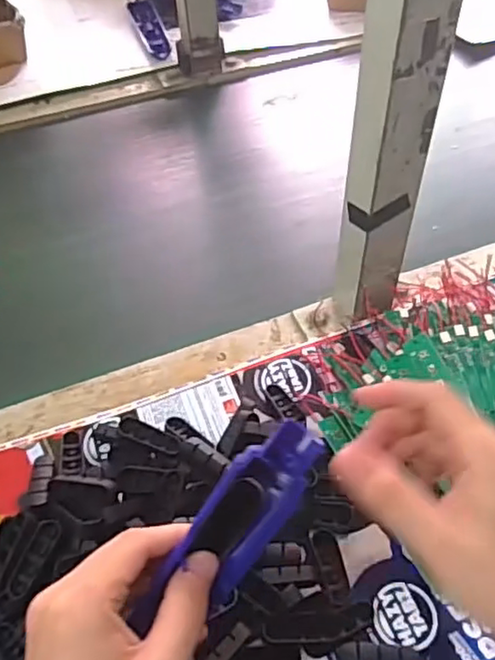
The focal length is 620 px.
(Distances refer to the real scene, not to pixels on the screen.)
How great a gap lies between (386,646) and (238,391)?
8.28 inches

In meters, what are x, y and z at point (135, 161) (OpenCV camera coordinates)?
(-0.140, -0.212, 0.772)

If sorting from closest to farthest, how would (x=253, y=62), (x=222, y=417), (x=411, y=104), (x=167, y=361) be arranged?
(x=411, y=104) < (x=222, y=417) < (x=167, y=361) < (x=253, y=62)

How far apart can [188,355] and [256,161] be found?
33.5 centimetres

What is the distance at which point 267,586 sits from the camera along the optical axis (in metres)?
0.391

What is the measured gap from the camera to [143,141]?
0.784m

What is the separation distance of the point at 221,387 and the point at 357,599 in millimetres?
188

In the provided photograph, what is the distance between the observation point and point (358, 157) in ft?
1.424

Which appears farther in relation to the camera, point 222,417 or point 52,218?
point 52,218

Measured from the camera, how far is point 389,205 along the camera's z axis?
444 millimetres

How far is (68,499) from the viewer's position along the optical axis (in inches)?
16.79

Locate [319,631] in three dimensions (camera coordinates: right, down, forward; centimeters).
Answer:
(4.4, 18.3, 38.2)

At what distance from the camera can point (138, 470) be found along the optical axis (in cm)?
44.2

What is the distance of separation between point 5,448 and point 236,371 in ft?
0.612

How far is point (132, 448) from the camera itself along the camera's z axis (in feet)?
1.504

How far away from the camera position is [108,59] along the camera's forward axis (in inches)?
33.62

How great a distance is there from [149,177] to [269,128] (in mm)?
167

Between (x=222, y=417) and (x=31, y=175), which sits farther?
(x=31, y=175)

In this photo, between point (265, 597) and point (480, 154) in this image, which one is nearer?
point (265, 597)

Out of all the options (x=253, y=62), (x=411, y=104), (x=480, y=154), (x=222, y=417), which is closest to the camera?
(x=411, y=104)

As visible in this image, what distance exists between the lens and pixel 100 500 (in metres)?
0.424

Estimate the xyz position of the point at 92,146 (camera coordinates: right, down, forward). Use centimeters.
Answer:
(-19.5, -23.1, 77.5)

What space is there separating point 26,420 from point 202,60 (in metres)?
0.532
